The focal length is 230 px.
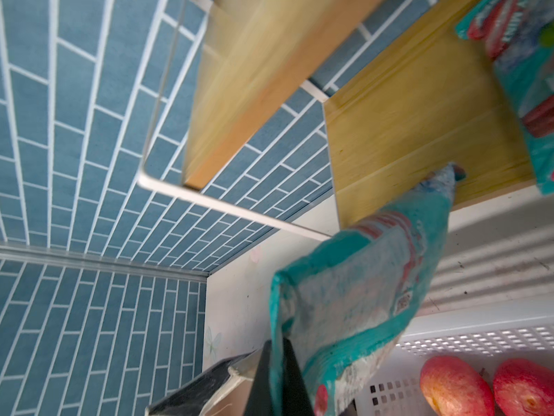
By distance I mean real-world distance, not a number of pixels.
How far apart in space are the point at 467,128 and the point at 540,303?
5.30 inches

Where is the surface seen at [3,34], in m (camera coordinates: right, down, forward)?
(-0.291, -0.173, 0.255)

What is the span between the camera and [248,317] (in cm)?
62.0

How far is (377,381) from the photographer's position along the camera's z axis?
10.28 inches

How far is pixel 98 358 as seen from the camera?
0.63 m

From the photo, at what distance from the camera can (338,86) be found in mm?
341

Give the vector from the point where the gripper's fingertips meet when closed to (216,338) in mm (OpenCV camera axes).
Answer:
(-186, 330, 623)

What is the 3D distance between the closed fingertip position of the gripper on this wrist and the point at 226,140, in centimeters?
9.3

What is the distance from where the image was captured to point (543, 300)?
6.79 inches

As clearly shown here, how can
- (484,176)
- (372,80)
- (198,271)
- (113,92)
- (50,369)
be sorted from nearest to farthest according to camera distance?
1. (484,176)
2. (372,80)
3. (113,92)
4. (50,369)
5. (198,271)

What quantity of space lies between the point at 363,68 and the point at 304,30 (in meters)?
0.26

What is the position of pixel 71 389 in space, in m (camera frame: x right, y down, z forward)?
(-0.528, 0.432, 0.573)

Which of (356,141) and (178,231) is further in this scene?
(178,231)

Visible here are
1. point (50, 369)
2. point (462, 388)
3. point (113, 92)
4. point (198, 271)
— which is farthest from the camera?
point (198, 271)

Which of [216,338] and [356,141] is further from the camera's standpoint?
[216,338]

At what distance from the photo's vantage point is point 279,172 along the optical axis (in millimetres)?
479

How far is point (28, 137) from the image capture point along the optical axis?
358 mm

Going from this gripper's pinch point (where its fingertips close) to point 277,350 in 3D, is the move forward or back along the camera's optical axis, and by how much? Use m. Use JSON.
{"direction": "back", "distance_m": 0.018}

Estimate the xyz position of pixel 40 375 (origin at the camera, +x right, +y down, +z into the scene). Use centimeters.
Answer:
(-58.2, 38.4, 55.2)

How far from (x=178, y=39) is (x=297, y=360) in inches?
12.83

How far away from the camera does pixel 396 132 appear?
9.45 inches

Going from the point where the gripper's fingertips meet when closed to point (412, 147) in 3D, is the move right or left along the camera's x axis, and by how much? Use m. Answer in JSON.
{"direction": "right", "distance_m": 0.128}

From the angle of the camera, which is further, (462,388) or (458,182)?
(462,388)

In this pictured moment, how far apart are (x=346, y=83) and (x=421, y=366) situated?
353 millimetres

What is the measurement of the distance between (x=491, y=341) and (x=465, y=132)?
7.24 inches

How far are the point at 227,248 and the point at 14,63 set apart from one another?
1.903 feet

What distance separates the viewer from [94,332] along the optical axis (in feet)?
2.14
